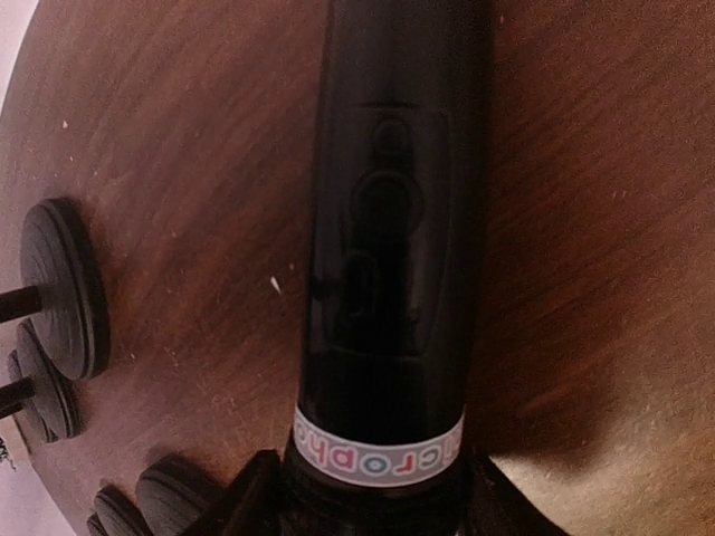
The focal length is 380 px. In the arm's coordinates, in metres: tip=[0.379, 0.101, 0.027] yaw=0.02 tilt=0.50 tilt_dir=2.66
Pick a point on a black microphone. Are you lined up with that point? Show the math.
Black microphone: at (391, 246)
Going straight down, the gripper lands at: (369, 468)
Offset right in the picture ~ 0.012 m
Offset up in the picture ~ 0.062 m
Picture right, in the arm's axes = (cos(yaw), sin(yaw)) = (cos(0.02), sin(0.02)) = (1.000, 0.020)
Picture up, in the arm's axes = (-sin(yaw), cos(yaw)) = (-0.020, 1.000)
Move = offset right * picture right + offset up * picture up = 0.012 * (1.000, 0.020) + 0.062 * (-0.020, 1.000) = (0.011, 0.062) m
Goal = tip + move = (0.379, 0.101) + (0.011, 0.062) = (0.390, 0.163) m
Length of the move = sqrt(0.011**2 + 0.062**2) = 0.063 m
Lined up (within 0.02 m)? 0.063 >= 0.02, so no
